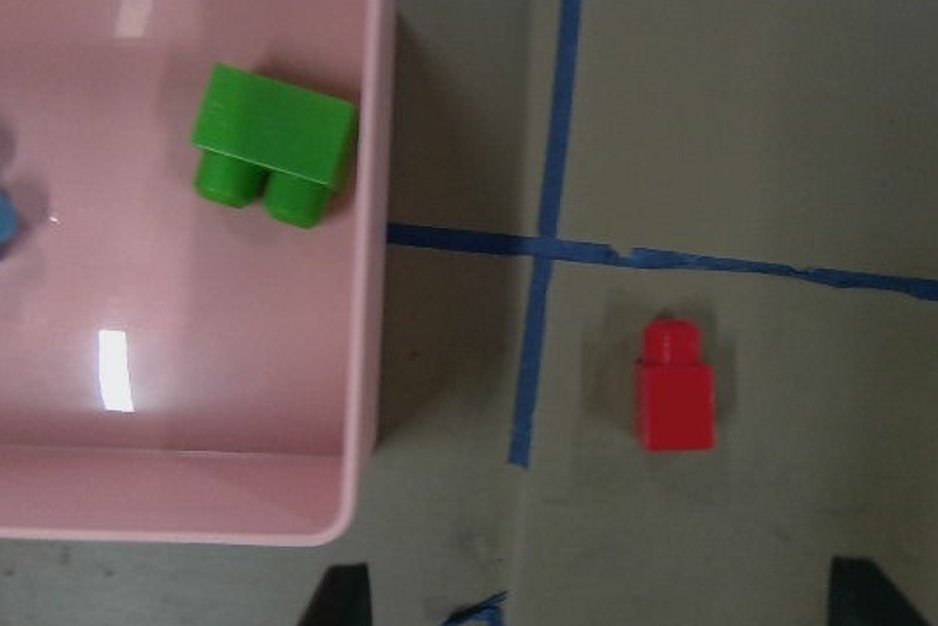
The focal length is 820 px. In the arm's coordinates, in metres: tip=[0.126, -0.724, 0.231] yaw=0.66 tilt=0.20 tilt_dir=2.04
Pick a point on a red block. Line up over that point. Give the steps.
Red block: at (675, 379)
Going straight down, the gripper lands at: (545, 451)
Gap right in the picture ~ 0.056 m
Gap up in the picture ~ 0.033 m
Picture right, in the arm's axes = (cos(yaw), sin(yaw)) = (cos(0.66), sin(0.66)) = (0.790, 0.613)
Picture up, in the arm's axes = (-sin(yaw), cos(yaw)) = (-0.613, 0.790)
Move = gap right * picture right + gap up * picture up = 0.056 * (0.790, 0.613) + 0.033 * (-0.613, 0.790) = (0.024, 0.060) m
Goal = tip + move = (0.126, -0.724) + (0.024, 0.060) = (0.150, -0.664) m
Distance to move = sqrt(0.024**2 + 0.060**2) = 0.065 m
Lined up already (within 0.02 m)? 0.065 >= 0.02, so no
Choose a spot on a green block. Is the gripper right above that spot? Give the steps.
Green block: at (278, 138)
Going straight down, the gripper lands at: (545, 451)
Gap right in the picture ~ -0.113 m
Gap up in the picture ~ 0.140 m
Picture right, in the arm's axes = (cos(yaw), sin(yaw)) = (cos(0.66), sin(0.66)) = (0.790, 0.613)
Picture up, in the arm's axes = (-sin(yaw), cos(yaw)) = (-0.613, 0.790)
Move = gap right * picture right + gap up * picture up = -0.113 * (0.790, 0.613) + 0.140 * (-0.613, 0.790) = (-0.175, 0.041) m
Goal = tip + move = (0.126, -0.724) + (-0.175, 0.041) = (-0.049, -0.683) m
Distance to move = sqrt((-0.175)**2 + 0.041**2) = 0.180 m
Lined up (within 0.02 m)? 0.180 >= 0.02, so no
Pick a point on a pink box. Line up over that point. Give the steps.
Pink box: at (172, 347)
Going straight down, the gripper lands at: (545, 451)
Gap right in the picture ~ -0.173 m
Gap up in the picture ~ 0.053 m
Picture right, in the arm's axes = (cos(yaw), sin(yaw)) = (cos(0.66), sin(0.66)) = (0.790, 0.613)
Picture up, in the arm's axes = (-sin(yaw), cos(yaw)) = (-0.613, 0.790)
Move = gap right * picture right + gap up * picture up = -0.173 * (0.790, 0.613) + 0.053 * (-0.613, 0.790) = (-0.169, -0.064) m
Goal = tip + move = (0.126, -0.724) + (-0.169, -0.064) = (-0.043, -0.788) m
Distance to move = sqrt((-0.169)**2 + (-0.064)**2) = 0.181 m
Lined up already (within 0.02 m)? 0.181 >= 0.02, so no
